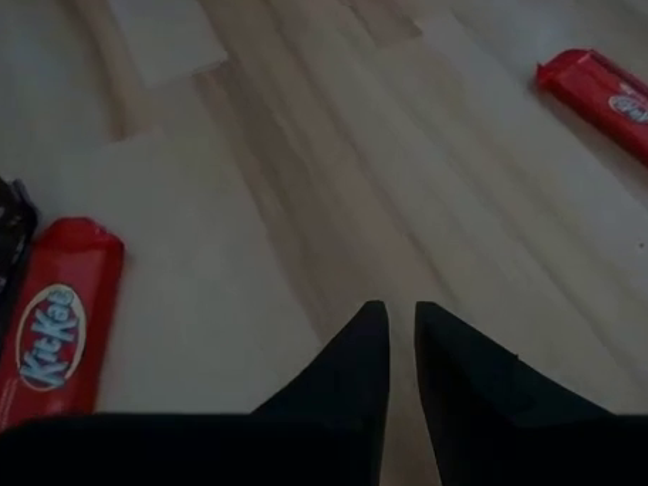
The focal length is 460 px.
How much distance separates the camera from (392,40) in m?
0.236

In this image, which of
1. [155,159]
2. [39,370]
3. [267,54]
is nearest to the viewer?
[39,370]

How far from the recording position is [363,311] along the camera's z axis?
0.325ft

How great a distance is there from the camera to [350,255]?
18.1 cm

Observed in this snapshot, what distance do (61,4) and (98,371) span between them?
21.0 centimetres

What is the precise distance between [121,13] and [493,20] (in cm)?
20.1

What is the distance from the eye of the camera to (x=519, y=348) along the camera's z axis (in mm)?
159

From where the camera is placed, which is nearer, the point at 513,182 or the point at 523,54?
the point at 513,182

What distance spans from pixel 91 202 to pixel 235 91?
8.2 cm

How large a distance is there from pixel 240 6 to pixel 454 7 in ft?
0.382

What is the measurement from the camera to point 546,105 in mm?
210

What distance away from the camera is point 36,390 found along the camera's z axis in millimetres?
155

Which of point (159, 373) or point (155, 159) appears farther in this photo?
point (155, 159)

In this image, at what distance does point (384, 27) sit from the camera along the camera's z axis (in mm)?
241

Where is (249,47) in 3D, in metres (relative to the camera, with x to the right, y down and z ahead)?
(-0.038, -0.100, 0.239)

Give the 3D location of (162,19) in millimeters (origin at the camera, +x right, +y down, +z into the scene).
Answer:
(-86, -120, 253)

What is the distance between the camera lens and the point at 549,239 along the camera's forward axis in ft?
0.583

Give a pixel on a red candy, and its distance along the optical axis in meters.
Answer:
(51, 331), 0.164 meters
